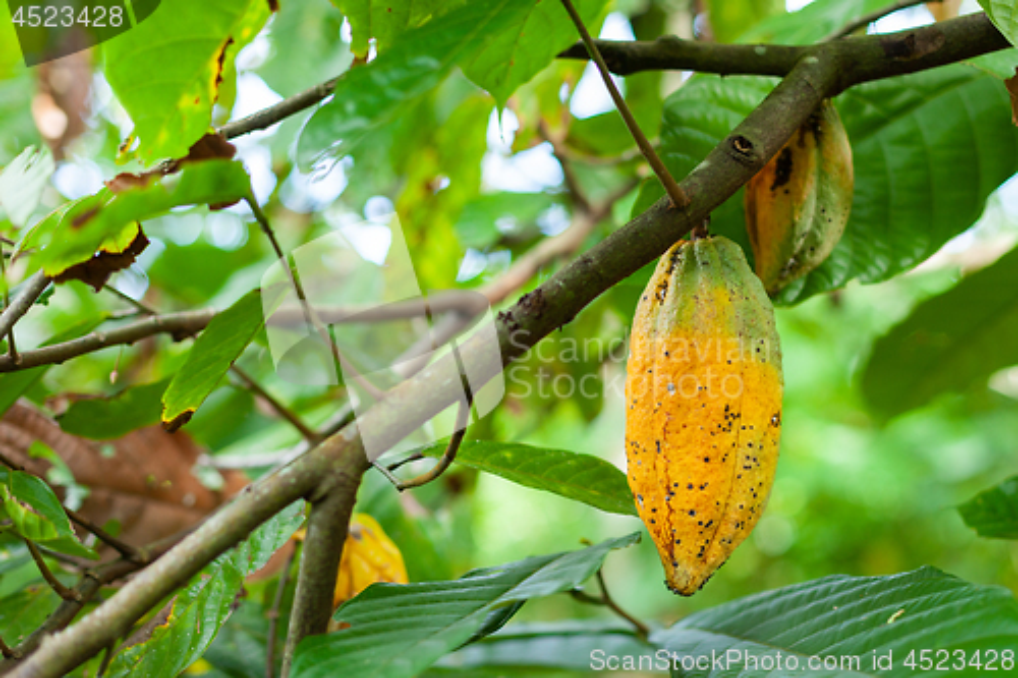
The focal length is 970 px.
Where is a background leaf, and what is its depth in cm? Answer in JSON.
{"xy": [548, 471], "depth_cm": 53.9}
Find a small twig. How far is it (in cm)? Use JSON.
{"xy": [455, 436], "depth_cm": 46.3}
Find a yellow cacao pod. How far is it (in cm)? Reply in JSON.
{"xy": [703, 408], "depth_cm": 44.7}
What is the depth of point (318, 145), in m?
0.416
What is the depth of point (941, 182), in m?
0.666
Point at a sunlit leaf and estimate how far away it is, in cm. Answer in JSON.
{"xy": [212, 359], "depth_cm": 52.5}
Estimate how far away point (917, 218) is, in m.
0.668
